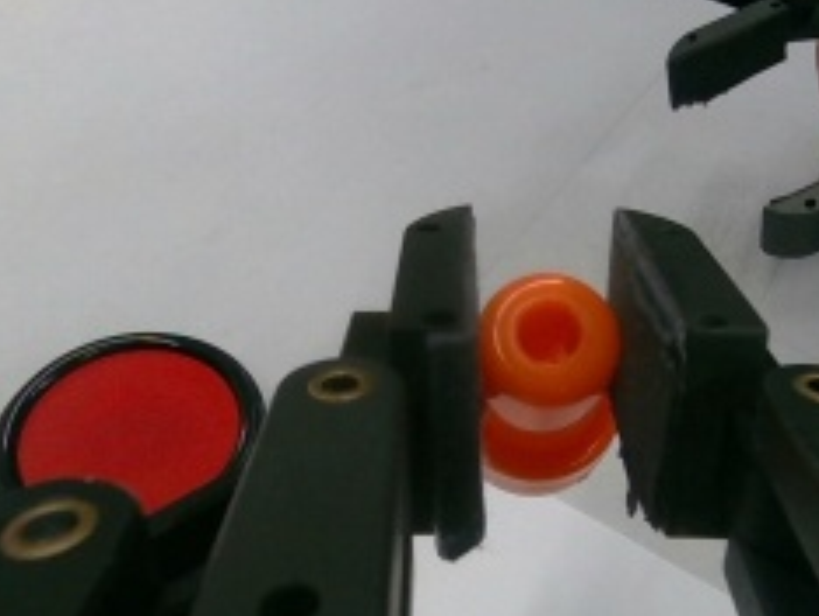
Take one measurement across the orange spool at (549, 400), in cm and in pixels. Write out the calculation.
True size ~ 3.2 cm
Endpoints: (549, 274), (549, 491)
Apparent size = 491 - 274 = 217 px
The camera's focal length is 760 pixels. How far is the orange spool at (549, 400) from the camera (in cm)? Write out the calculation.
Depth = focal length * true size / apparent size = 760 * 3.2 / 217 = 11.2 cm
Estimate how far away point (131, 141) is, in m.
0.292
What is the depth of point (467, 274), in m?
0.094
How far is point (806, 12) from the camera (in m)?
0.239
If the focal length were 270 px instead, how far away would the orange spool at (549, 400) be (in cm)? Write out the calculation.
Depth = focal length * true size / apparent size = 270 * 3.2 / 217 = 4.0 cm
